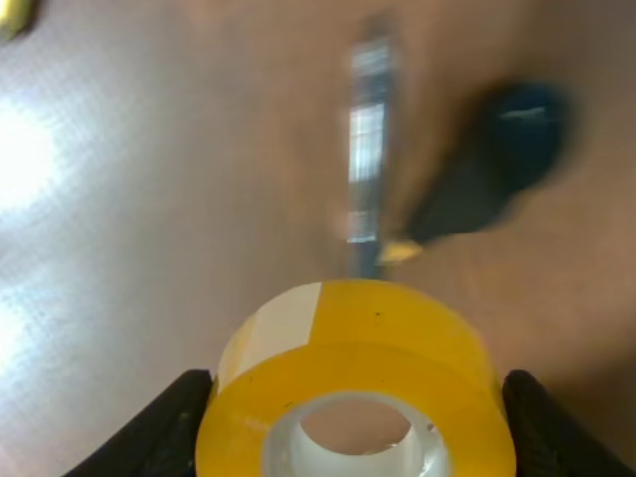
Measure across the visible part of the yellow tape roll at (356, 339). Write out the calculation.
Real size: about 4.2 cm
Edge pixels: (215, 389), (498, 389)
Size in pixels = 498 - 215 = 283 px
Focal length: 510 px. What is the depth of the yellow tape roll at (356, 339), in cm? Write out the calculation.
Distance = focal length * real size / size in pixels = 510 * 4.2 / 283 = 7.6 cm
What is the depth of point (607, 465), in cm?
6.1
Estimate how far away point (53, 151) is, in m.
0.19
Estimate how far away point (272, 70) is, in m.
0.19
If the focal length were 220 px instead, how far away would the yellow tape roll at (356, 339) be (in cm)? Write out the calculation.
Distance = focal length * real size / size in pixels = 220 * 4.2 / 283 = 3.3 cm
